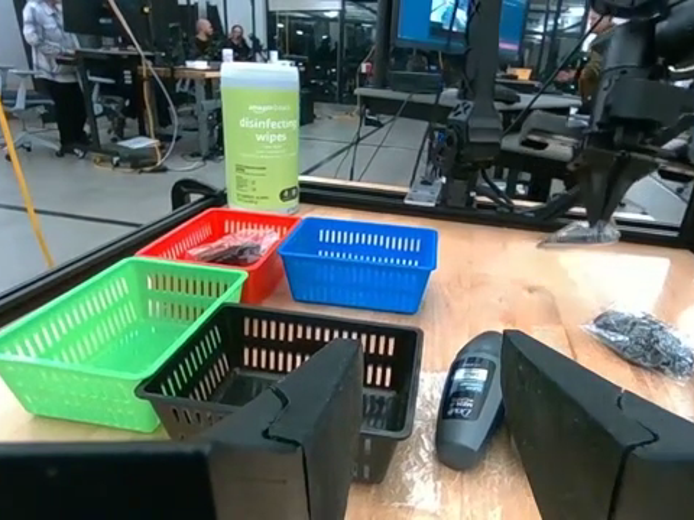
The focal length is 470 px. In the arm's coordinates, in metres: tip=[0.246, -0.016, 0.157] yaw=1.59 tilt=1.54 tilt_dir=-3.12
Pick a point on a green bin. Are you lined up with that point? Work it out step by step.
Green bin: at (70, 384)
Spot straight below the gripper: below the image
Gap right in the image ≈ -0.196 m
Gap up in the image ≈ 0.140 m
Image right, in the arm's axes = (cos(yaw), sin(yaw)) = (cos(1.59), sin(1.59)) = (-0.019, 1.000)
Image up, in the arm's axes = (-sin(yaw), cos(yaw)) = (-1.000, -0.019)
Move = gap right × image right + gap up × image up = -0.196 × (-0.019, 1.000) + 0.140 × (-1.000, -0.019) = (-0.136, -0.199) m
New position = tip + move = (0.246, -0.016) + (-0.136, -0.199) = (0.110, -0.215) m
Length of the move = √((-0.136)² + (-0.199)²) = 0.241 m
Lined up (within 0.02 m)? 0.241 ≥ 0.02, so no
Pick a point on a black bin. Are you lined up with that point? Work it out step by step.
Black bin: at (249, 345)
Spot straight below the gripper: below the image
Gap right in the image ≈ -0.109 m
Gap up in the image ≈ 0.220 m
Image right, in the arm's axes = (cos(yaw), sin(yaw)) = (cos(1.59), sin(1.59)) = (-0.019, 1.000)
Image up, in the arm's axes = (-sin(yaw), cos(yaw)) = (-1.000, -0.019)
Move = gap right × image right + gap up × image up = -0.109 × (-0.019, 1.000) + 0.220 × (-1.000, -0.019) = (-0.218, -0.113) m
New position = tip + move = (0.246, -0.016) + (-0.218, -0.113) = (0.028, -0.129) m
Length of the move = √((-0.218)² + (-0.113)²) = 0.246 m
Lined up (within 0.02 m)? 0.246 ≥ 0.02, so no
